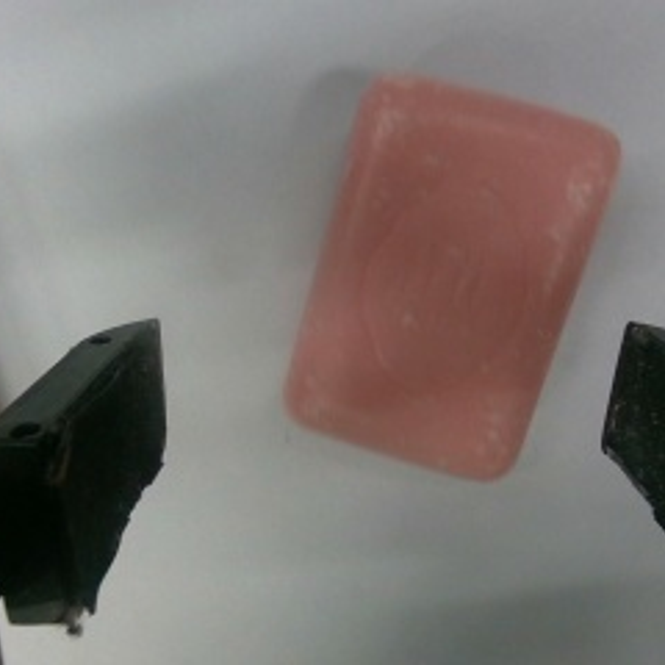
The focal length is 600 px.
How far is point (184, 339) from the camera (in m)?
0.159
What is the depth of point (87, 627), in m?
0.179
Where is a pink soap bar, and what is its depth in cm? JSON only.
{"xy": [480, 178], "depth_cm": 11.5}
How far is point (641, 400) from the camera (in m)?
0.092
